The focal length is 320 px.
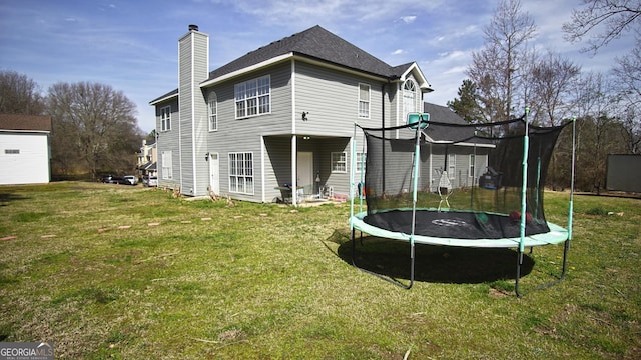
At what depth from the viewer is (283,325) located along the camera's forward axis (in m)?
3.27

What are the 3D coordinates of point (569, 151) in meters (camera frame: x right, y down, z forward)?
(16.31, -1.87, 21.27)

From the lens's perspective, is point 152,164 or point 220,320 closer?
point 220,320

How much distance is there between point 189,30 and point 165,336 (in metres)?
15.9

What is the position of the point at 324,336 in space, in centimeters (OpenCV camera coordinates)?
(3, 149, 307)

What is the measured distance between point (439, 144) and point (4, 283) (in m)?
7.15

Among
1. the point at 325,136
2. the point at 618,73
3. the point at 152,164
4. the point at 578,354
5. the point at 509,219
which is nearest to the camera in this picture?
the point at 578,354

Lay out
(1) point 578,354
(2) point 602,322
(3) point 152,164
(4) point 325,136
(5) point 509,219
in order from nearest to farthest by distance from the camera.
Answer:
(1) point 578,354 → (2) point 602,322 → (5) point 509,219 → (4) point 325,136 → (3) point 152,164

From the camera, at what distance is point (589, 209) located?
1109 centimetres

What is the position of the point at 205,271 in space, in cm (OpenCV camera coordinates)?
(-174, 139, 491)

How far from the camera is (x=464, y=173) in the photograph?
238 inches

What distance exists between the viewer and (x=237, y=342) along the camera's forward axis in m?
2.98

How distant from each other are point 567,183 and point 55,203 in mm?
27098

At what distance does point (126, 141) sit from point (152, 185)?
2107 centimetres

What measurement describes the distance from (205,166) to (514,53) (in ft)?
70.6

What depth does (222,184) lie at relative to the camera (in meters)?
15.1

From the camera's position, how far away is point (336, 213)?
10.3m

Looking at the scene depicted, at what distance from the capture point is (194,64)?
50.4ft

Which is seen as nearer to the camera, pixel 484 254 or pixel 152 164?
pixel 484 254

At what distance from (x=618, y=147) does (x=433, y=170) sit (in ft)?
69.3

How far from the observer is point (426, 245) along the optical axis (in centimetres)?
646

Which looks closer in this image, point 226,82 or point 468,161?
point 468,161

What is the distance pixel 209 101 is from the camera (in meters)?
15.6
